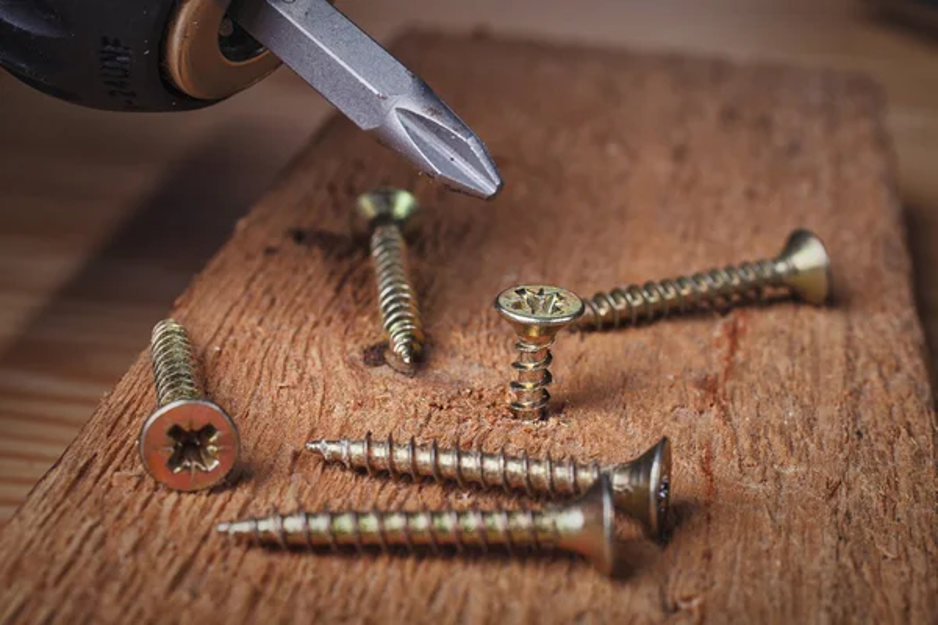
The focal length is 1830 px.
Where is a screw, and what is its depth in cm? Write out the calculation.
Position in the image: (451, 530)
Endpoints: (219, 530), (613, 527)
Size in pixels = sqrt((613 - 219)^2 + (530 - 527)^2) = 394 px
Physical size: about 2.9 cm
Distance = focal length * physical size / size in pixels = 1830 * 2.9 / 394 = 13.5 cm
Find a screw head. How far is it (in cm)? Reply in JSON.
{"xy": [189, 446], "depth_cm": 14.3}
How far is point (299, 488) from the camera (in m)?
0.14
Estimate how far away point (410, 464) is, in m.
0.14
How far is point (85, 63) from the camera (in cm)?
14.7
